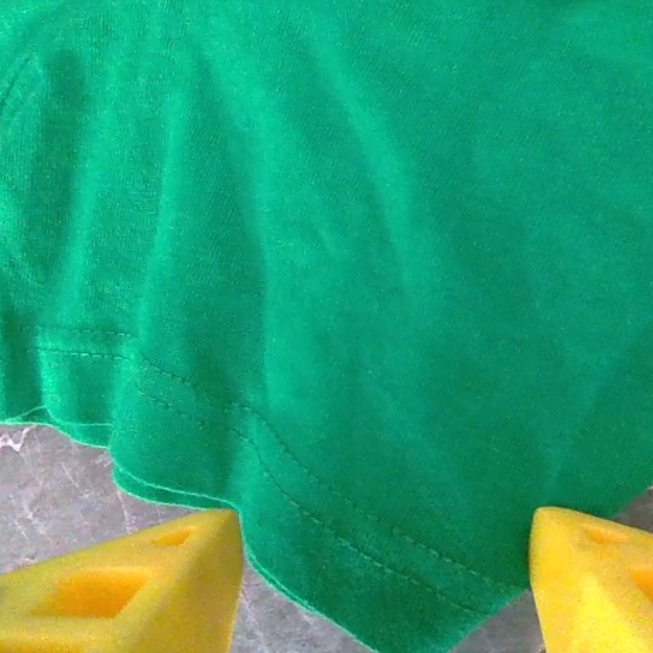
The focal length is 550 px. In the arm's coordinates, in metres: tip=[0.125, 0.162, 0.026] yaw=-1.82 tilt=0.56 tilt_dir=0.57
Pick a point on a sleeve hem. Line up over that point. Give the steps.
Sleeve hem: pixel (349, 543)
Spot straight below the gripper: (407, 511)
Error right in the image ≈ -0.010 m
Error up in the image ≈ -0.008 m
Image right, in the arm's axes = (cos(yaw), sin(yaw)) = (cos(-1.82), sin(-1.82)) = (-0.247, -0.969)
Image up, in the arm's axes = (-sin(yaw), cos(yaw)) = (0.969, -0.247)
Move = error right * image right + error up * image up = -0.010 * (-0.247, -0.969) + (-0.008) * (0.969, -0.247) = (-0.005, 0.012) m
Goal = tip + move = (0.125, 0.162) + (-0.005, 0.012) = (0.120, 0.174) m
Distance to move = sqrt((-0.005)^2 + 0.012^2) = 0.013 m
Lined up before the move (within 0.02 m)? 0.013 < 0.02, so yes
